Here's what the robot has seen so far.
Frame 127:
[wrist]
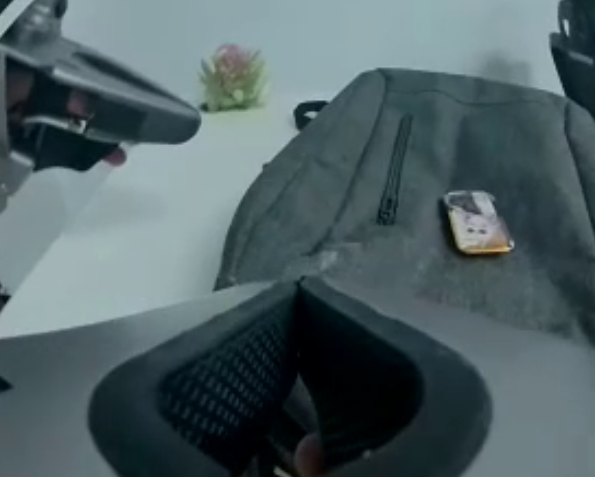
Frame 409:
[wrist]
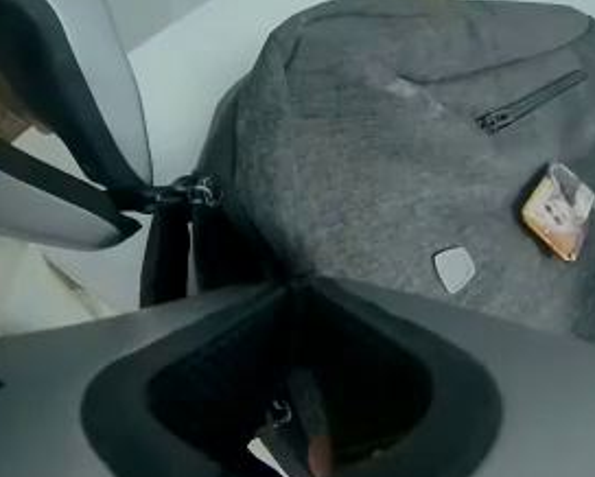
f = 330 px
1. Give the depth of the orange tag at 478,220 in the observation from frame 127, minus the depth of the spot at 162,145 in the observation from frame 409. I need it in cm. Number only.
6.2
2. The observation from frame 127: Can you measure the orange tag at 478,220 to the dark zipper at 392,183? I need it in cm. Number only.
7.9
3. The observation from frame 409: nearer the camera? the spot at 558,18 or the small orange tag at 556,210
small orange tag at 556,210
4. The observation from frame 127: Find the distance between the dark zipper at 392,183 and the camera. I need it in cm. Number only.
28.6
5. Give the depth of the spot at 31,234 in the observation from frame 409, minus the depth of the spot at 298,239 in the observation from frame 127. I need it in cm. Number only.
-14.0
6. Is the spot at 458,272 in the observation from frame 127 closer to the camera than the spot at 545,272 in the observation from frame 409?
No.
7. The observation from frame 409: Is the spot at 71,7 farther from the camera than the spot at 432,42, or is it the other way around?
spot at 432,42
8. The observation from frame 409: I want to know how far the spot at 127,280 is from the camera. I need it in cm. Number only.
15.5
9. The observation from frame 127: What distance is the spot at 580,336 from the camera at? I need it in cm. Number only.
17.9
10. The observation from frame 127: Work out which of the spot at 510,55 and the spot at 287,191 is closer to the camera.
spot at 287,191
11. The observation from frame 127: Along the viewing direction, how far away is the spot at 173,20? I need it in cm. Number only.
63.4
